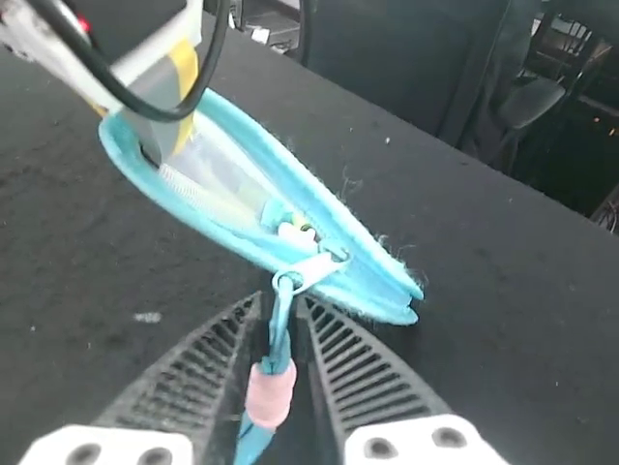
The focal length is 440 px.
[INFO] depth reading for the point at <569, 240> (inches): 15
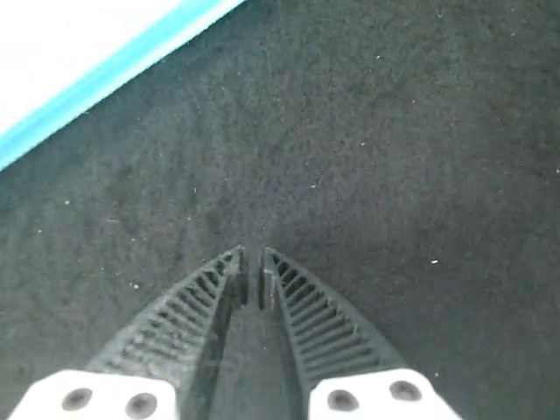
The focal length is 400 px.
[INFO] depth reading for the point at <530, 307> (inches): 5
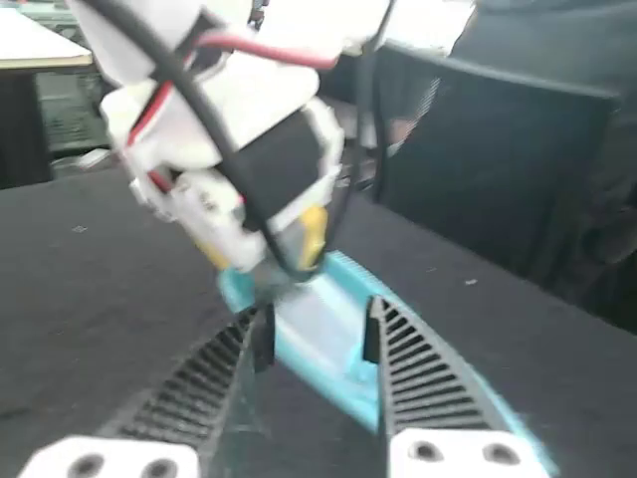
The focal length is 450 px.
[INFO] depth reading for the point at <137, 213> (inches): 20
